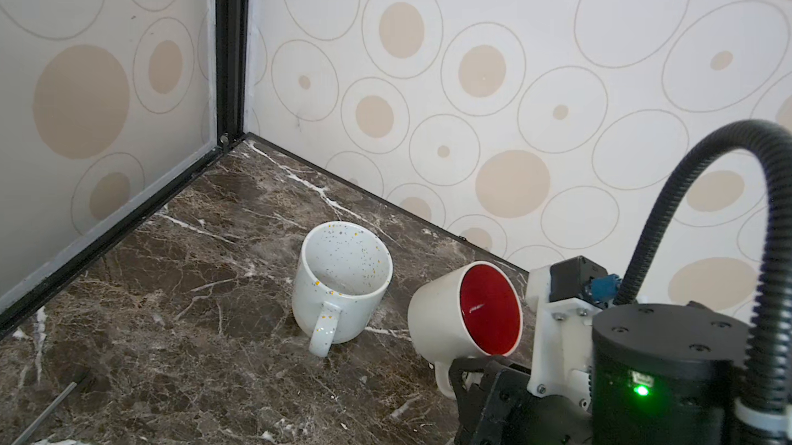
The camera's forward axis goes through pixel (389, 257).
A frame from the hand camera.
[request] Provide the 3D position vector of the handle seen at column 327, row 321 in the camera's frame, axes x right, y down, z forward, in cm.
[reply] [-5.0, 4.7, 31.1]
[request] With axes x right, y down, z forward, give the vector in cm that goes from the camera to the white mug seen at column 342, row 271.
[reply] [-5.1, 1.0, 42.5]
